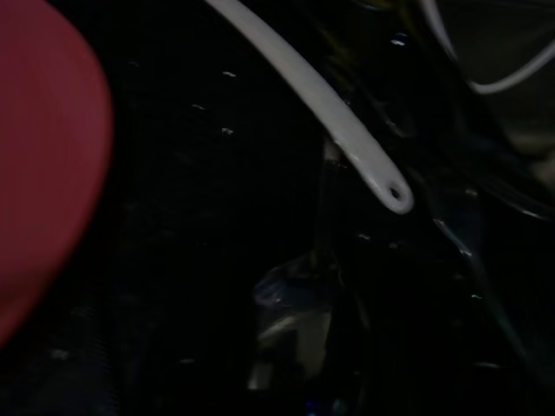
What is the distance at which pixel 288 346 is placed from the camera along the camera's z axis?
3.16 inches

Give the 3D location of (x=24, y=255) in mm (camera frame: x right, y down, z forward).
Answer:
(-67, 13, 93)

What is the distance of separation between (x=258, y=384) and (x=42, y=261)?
0.064m

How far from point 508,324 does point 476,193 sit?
0.042 metres

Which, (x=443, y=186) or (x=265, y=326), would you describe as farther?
(x=443, y=186)

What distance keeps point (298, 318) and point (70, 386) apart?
0.055 m

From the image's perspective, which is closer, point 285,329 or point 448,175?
point 285,329

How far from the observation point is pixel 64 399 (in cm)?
8.0

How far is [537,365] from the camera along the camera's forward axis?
8.9 centimetres

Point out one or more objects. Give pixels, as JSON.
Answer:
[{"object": "ladle handle", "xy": [329, 120]}]

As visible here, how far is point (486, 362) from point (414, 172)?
2.31 inches

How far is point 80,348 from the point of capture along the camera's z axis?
8.4 centimetres

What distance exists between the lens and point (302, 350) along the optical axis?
80mm

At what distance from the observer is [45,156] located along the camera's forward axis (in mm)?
106

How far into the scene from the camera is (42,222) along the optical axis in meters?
0.097

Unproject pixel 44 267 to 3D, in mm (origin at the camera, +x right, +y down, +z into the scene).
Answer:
(-61, 15, 91)

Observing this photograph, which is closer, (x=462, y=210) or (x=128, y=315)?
(x=128, y=315)

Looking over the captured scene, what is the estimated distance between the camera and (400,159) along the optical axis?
11.9 centimetres
